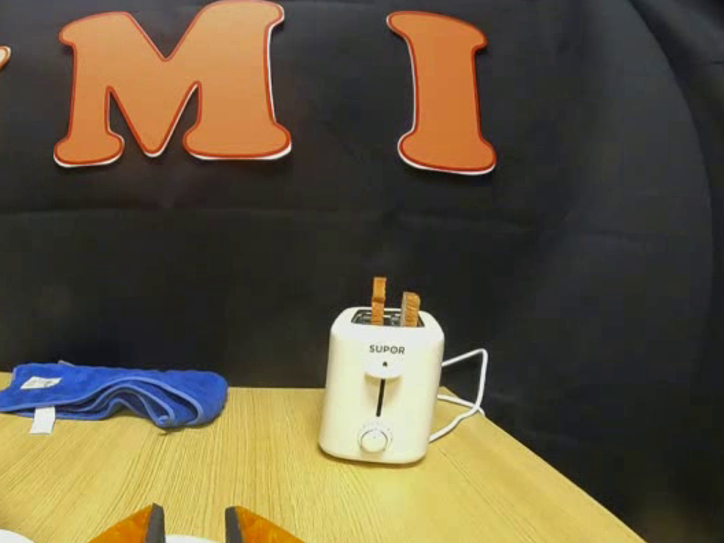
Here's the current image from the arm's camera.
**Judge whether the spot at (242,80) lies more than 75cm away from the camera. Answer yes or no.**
No

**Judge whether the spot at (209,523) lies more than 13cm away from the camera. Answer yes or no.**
Yes

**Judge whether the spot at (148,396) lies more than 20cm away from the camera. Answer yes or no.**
Yes

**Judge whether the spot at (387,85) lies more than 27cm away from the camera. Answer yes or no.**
Yes

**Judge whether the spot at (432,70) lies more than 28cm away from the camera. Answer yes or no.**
Yes

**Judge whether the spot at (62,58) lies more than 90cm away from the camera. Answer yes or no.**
No

